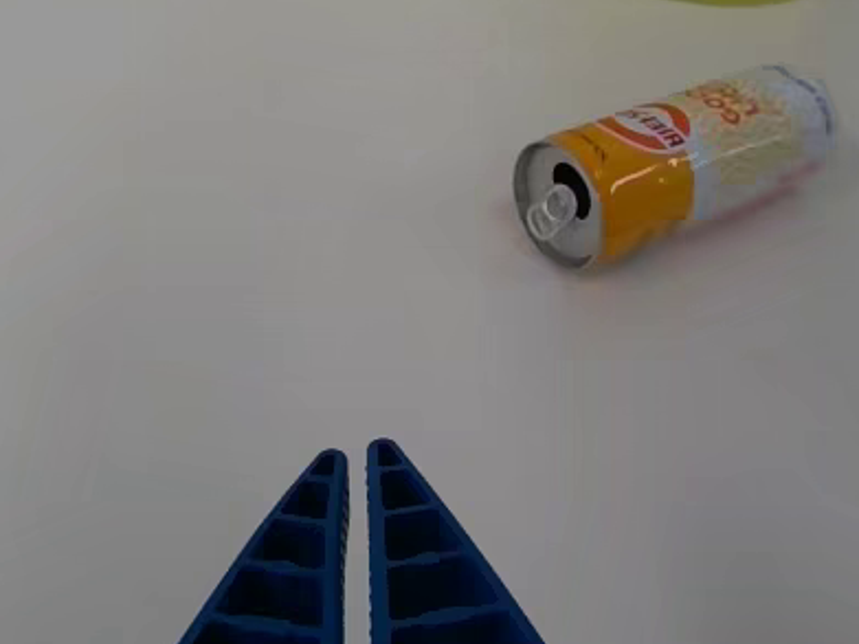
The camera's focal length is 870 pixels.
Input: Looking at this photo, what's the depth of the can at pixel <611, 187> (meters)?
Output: 0.309
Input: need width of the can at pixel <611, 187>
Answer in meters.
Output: 0.051
